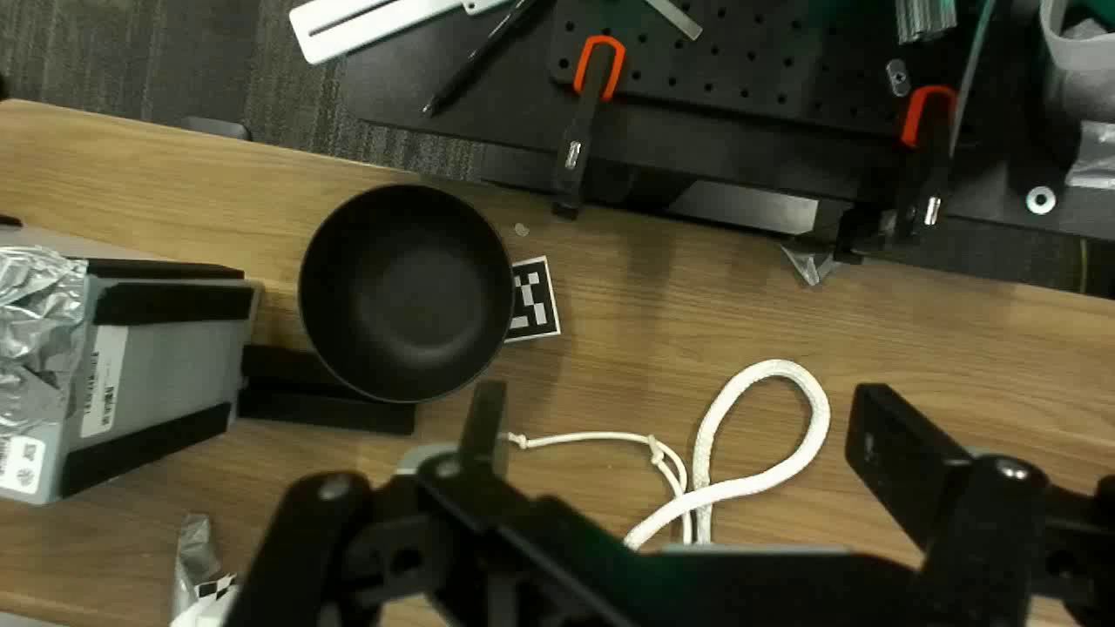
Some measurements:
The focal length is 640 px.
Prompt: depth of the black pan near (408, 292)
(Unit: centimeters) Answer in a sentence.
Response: The distance between the lens and the black pan near (408, 292) is 56.6 centimeters.

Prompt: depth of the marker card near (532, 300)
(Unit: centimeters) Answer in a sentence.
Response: The distance between the lens and the marker card near (532, 300) is 54.9 centimeters.

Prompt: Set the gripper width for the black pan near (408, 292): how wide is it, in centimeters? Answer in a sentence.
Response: The width across the black pan near (408, 292) works out to 17.2 centimeters.

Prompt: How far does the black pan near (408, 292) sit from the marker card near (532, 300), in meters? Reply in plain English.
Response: Straight-line distance, the marker card near (532, 300) to the black pan near (408, 292): 0.112 meters.

